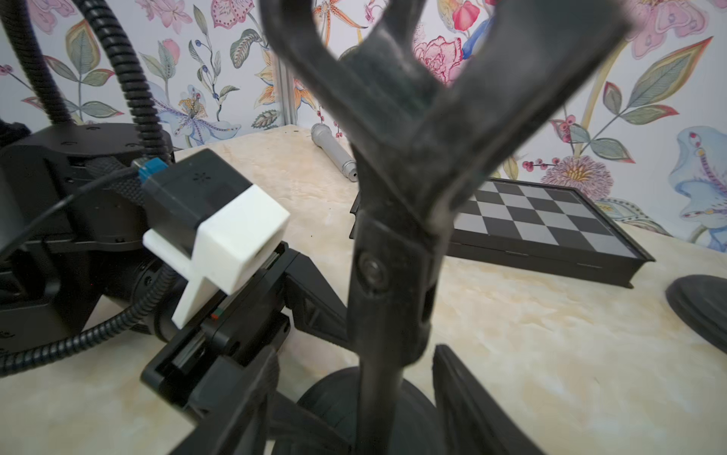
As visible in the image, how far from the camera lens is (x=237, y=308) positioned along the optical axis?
5.72 inches

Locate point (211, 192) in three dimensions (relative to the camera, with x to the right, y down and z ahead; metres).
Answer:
(-0.058, -0.010, 0.103)

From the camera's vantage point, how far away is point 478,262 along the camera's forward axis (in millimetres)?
303

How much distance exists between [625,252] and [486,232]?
139mm

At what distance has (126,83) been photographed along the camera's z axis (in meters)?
0.112

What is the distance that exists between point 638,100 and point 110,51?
1.858 ft

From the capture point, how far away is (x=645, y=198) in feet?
1.284

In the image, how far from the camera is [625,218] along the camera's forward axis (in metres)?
0.413

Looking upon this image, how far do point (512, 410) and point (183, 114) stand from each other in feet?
2.387

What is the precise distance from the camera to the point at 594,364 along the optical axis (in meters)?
0.211

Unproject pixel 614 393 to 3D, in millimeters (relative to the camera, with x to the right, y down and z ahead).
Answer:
(197, 124, 193)

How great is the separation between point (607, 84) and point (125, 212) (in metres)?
0.567

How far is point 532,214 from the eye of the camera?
12.72 inches

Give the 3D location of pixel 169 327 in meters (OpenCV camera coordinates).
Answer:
(-0.115, 0.063, 0.157)

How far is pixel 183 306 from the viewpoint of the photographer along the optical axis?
12.7cm

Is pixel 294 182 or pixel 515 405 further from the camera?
pixel 294 182

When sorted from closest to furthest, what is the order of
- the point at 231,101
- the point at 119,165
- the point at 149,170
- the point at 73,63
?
the point at 149,170 → the point at 119,165 → the point at 73,63 → the point at 231,101

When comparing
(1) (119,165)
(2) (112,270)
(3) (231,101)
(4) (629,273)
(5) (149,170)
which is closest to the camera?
(5) (149,170)

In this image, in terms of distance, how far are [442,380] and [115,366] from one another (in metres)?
0.239

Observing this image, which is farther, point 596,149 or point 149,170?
point 596,149

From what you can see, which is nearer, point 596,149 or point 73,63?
point 596,149

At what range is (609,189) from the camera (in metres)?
0.411

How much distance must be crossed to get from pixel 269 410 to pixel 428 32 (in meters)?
0.575
